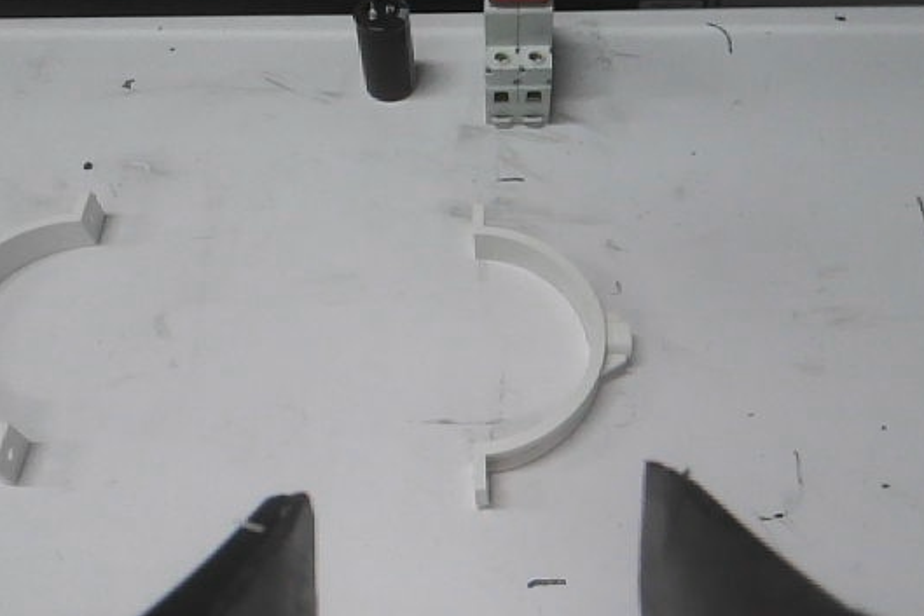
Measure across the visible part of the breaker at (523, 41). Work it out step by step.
True size ≈ 3.4 cm
Opposite edges: (486, 41), (551, 41)
Size in the image = 551 − 486 = 65 px
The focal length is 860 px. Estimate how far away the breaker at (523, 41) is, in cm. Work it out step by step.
Depth = focal length × true size ÷ size in the image = 860 × 3.4 ÷ 65 = 45.0 cm
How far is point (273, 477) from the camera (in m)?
0.378
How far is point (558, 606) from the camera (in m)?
0.345
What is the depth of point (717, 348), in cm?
40.4
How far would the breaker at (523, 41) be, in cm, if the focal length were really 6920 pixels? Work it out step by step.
Depth = focal length × true size ÷ size in the image = 6920 × 3.4 ÷ 65 = 362.0 cm
